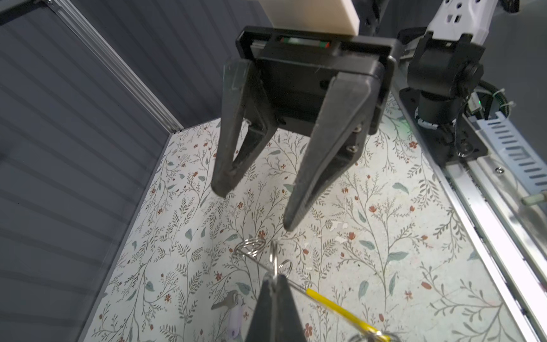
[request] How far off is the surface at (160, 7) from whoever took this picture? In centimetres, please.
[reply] 54.5 centimetres
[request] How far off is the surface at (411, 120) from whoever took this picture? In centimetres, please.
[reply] 42.7 centimetres
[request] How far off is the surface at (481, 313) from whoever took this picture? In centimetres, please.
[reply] 25.1 centimetres
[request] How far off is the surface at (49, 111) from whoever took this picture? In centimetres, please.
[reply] 49.2 centimetres
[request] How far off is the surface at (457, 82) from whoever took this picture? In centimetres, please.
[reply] 30.4 centimetres
